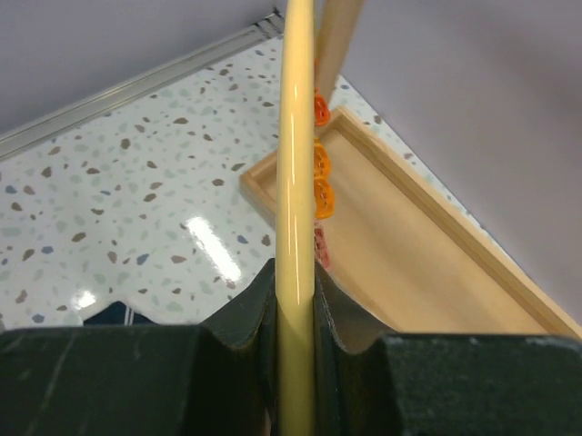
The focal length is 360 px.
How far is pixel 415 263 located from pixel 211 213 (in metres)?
0.35

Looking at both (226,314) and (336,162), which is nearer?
(226,314)

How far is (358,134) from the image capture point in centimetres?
63.6

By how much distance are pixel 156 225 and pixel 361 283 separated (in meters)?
0.34

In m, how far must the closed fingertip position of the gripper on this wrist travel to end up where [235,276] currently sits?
0.42

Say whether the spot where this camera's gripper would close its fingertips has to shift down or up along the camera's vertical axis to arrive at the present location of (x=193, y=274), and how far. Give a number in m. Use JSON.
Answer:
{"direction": "down", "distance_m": 0.060}

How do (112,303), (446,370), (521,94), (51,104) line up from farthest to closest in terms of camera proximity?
(51,104)
(112,303)
(521,94)
(446,370)

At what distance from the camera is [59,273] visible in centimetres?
51.9

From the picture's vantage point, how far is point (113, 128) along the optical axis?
2.020 ft

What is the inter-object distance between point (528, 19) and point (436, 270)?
369 mm

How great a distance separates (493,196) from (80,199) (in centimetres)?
67.1

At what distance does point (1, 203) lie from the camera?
1.781ft

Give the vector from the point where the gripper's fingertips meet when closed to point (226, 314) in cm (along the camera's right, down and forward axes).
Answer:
(-1.6, 0.5, -6.0)

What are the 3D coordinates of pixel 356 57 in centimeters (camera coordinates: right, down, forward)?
(11.0, -31.6, 67.8)

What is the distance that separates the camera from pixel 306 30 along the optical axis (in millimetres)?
132

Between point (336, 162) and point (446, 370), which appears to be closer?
point (446, 370)

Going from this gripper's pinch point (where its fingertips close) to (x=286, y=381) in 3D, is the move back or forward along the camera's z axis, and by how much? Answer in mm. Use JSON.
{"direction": "back", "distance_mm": 55}

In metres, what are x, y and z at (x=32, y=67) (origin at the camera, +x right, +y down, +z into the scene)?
(-0.427, -0.250, 0.567)

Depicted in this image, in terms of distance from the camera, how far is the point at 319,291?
0.355ft

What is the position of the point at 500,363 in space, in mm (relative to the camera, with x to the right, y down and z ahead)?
(18, 13, 32)

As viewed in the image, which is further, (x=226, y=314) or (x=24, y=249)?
(x=24, y=249)

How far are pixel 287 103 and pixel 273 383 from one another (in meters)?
0.09

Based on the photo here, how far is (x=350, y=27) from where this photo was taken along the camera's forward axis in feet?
1.25

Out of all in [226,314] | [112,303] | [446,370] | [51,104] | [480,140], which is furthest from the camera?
[51,104]

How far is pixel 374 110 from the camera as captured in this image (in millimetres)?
710

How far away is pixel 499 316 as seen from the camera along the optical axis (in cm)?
58.4

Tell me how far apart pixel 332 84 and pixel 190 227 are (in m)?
0.31
